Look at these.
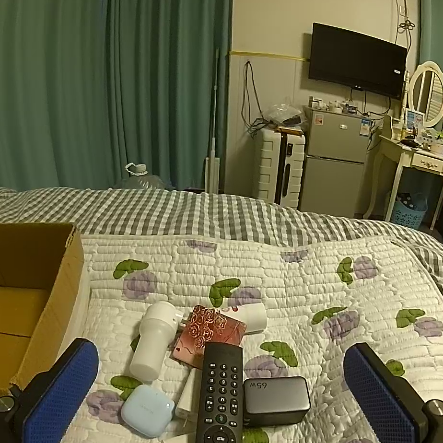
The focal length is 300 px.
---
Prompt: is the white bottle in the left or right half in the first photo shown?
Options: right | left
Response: left

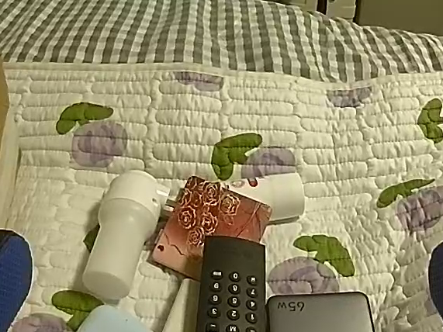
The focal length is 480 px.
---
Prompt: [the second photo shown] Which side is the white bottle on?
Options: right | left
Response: left

